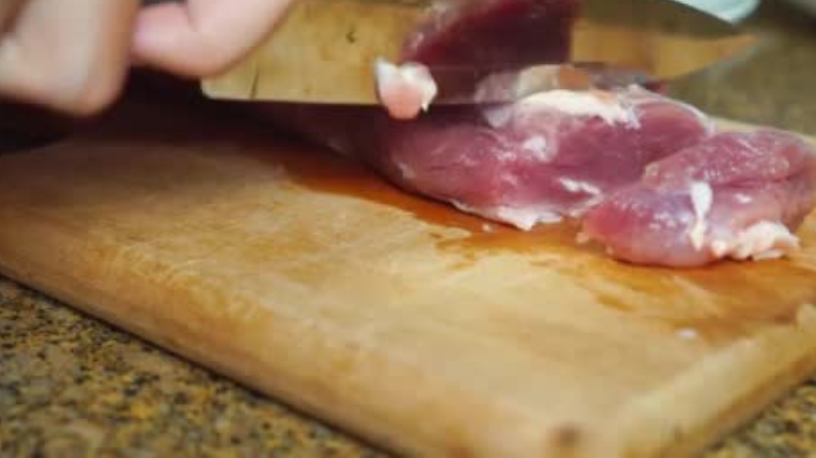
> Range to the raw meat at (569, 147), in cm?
The camera is 59.3 cm from the raw meat at (569, 147).
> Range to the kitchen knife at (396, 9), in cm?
The camera is 58.0 cm from the kitchen knife at (396, 9).
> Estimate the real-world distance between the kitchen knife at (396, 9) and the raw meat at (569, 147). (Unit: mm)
About 70 mm apart.
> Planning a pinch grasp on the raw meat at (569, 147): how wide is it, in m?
0.068 m, roughly.
